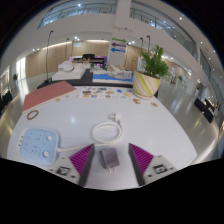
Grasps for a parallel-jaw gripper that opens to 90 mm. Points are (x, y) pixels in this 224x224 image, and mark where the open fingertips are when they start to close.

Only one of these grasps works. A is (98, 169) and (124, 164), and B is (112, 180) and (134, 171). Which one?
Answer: A

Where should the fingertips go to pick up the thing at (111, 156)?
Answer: [[98, 163], [119, 156]]

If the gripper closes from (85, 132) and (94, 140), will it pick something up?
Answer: No

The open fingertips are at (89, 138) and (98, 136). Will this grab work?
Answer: Yes

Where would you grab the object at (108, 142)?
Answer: [[99, 123], [108, 129]]

